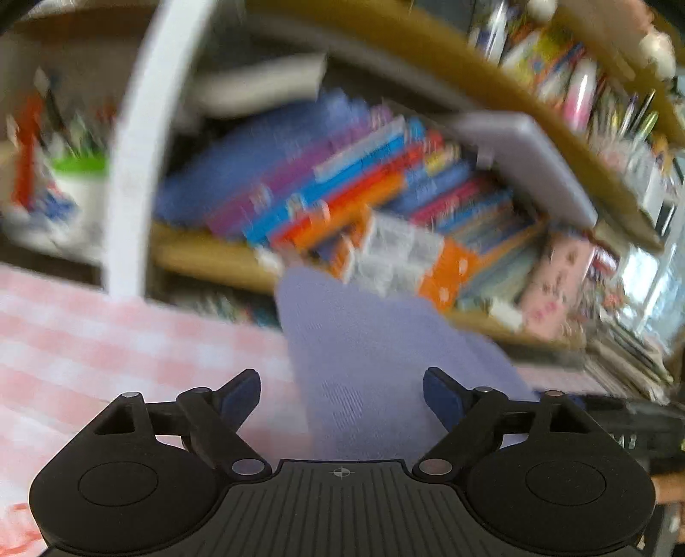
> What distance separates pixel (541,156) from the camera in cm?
Estimated at 26.3cm.
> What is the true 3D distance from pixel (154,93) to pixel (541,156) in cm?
Best guess: 36.3cm.
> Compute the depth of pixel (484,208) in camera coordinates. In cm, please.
Approximately 38.8cm.
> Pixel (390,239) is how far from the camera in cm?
Maybe 31.9cm.
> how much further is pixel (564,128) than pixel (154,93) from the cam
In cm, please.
11.1cm more distance.
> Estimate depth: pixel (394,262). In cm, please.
The camera is 33.1cm from pixel (394,262).
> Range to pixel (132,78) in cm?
35.2cm from the camera.
